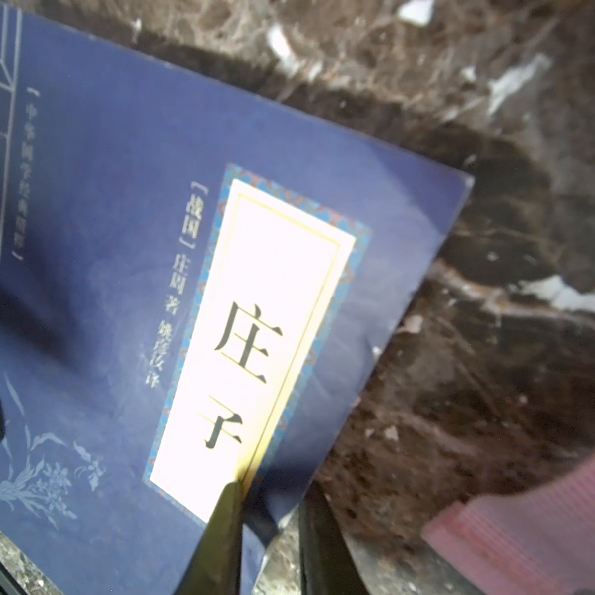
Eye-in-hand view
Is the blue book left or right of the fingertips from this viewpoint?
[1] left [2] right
[1] left
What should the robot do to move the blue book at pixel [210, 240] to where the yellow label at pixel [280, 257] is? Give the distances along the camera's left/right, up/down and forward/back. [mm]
Right: 17 millimeters / down: 5 millimeters / back: 5 millimeters
